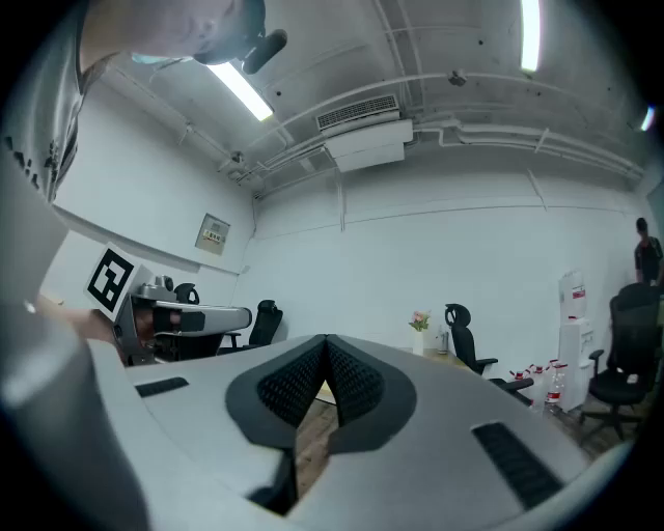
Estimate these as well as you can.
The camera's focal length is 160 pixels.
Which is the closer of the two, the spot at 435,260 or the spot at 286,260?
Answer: The spot at 435,260
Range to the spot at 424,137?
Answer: 1.68m
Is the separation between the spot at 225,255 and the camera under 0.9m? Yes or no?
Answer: No
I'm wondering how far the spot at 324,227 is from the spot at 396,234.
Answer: 0.95m
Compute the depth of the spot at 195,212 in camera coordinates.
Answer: 1.84m
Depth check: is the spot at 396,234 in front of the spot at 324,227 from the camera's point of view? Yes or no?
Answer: Yes
